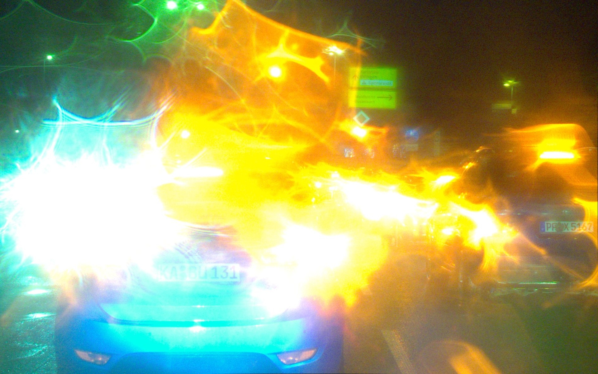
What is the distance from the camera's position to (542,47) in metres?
48.4

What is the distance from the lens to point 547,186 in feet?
33.4

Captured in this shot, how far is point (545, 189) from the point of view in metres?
10.2

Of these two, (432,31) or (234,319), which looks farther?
(432,31)

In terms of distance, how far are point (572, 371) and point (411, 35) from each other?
42.9 meters

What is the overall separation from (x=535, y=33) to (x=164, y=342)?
147 ft

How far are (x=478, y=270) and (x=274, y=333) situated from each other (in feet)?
15.2

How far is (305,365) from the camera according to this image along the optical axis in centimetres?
608

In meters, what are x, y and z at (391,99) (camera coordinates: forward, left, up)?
(50.34, -4.48, 3.91)

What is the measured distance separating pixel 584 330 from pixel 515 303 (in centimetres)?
71

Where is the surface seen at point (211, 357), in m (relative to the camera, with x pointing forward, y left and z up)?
(6.03, 0.48, -0.98)

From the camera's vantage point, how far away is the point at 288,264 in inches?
242

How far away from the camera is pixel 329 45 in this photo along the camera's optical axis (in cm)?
5026

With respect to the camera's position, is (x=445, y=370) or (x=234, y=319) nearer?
(x=234, y=319)

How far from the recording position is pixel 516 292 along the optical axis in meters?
10.2

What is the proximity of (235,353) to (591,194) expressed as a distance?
5.32 m

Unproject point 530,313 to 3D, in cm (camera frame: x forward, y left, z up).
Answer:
(1024, -224, -124)

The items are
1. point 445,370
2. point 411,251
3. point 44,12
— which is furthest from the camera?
point 411,251

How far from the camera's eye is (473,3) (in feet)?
163

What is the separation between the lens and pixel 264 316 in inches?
239

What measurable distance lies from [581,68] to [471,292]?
98.6 feet

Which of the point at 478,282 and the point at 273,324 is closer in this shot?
the point at 273,324

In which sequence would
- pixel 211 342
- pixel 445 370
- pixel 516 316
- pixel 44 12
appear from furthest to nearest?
1. pixel 44 12
2. pixel 516 316
3. pixel 445 370
4. pixel 211 342
